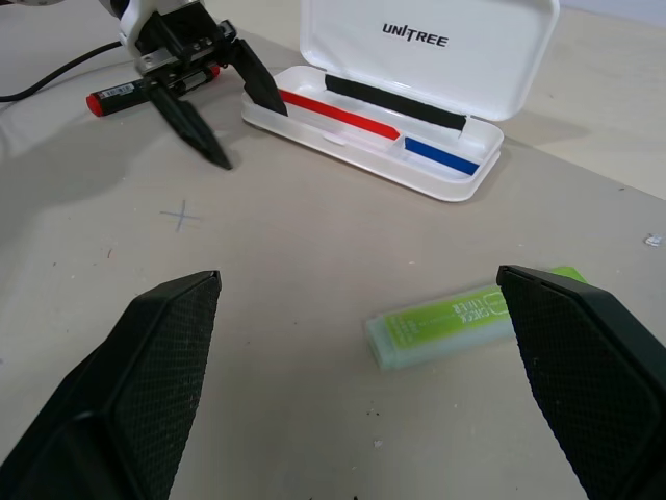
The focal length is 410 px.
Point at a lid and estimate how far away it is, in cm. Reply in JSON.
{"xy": [461, 56], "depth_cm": 30.2}
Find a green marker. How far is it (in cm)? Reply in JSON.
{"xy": [431, 330], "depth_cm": 20.1}
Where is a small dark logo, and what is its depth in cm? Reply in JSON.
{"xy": [412, 35], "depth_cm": 31.5}
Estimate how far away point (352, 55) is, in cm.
35.2
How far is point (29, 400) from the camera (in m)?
0.190
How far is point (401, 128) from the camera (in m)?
0.338
